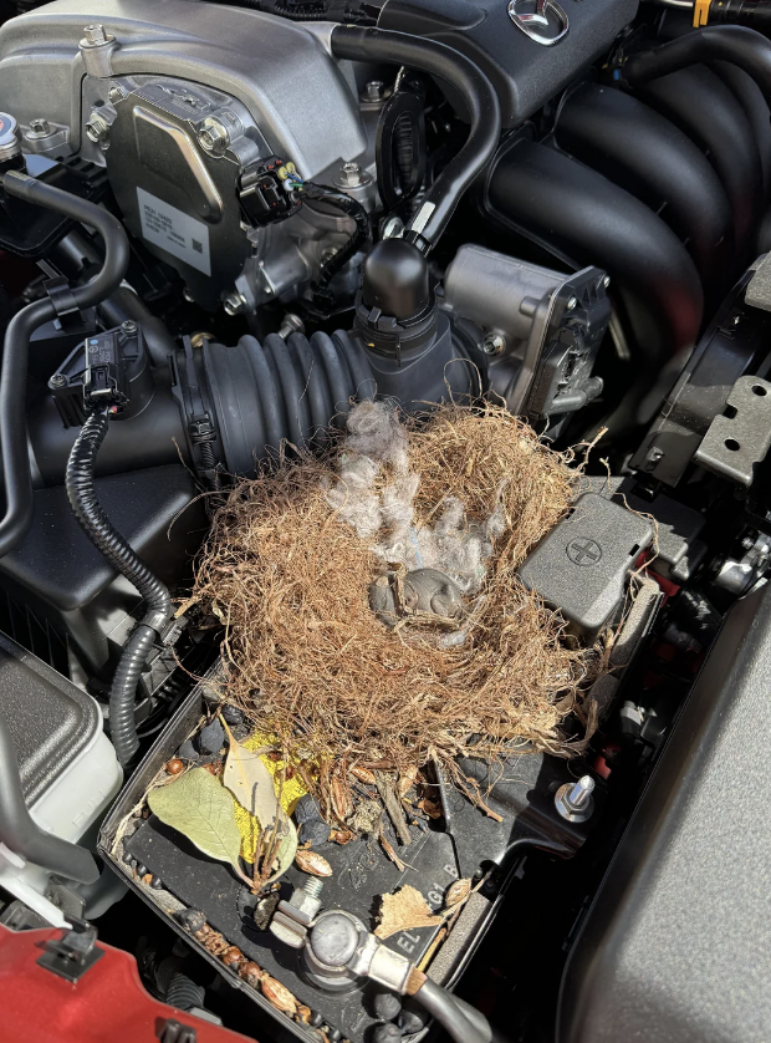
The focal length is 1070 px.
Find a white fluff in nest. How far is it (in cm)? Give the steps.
Position in the image: (397, 504)
Endpoints: (347, 434), (479, 586)
Size in the image = √((479 - 347)² + (586 - 434)²) = 201 px
True size ≈ 10.4 cm
Distance = focal length · true size / size in the image = 1070 · 10.4 / 201 = 55.4 cm
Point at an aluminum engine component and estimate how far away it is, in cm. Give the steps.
Position in the image: (532, 327)
Endpoints: (465, 245), (591, 398)
Size in the image = √((591 - 465)² + (398 - 245)²) = 198 px
True size ≈ 11.1 cm
Distance = focal length · true size / size in the image = 1070 · 11.1 / 198 = 60.0 cm
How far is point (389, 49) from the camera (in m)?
0.606
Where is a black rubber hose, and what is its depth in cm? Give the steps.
Position in the image: (124, 566)
Endpoints: (90, 417), (129, 761)
Size in the image = √((129 - 90)² + (761 - 417)²) = 346 px
True size ≈ 15.9 cm
Distance = focal length · true size / size in the image = 1070 · 15.9 / 346 = 49.2 cm
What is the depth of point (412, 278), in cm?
54.2
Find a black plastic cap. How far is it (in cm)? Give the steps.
Position in the image: (396, 279)
Endpoints: (387, 239), (406, 319)
Size in the image = √((406 - 387)² + (319 - 239)²) = 82 px
True size ≈ 4.1 cm
Distance = focal length · true size / size in the image = 1070 · 4.1 / 82 = 53.5 cm
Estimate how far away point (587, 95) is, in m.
0.693
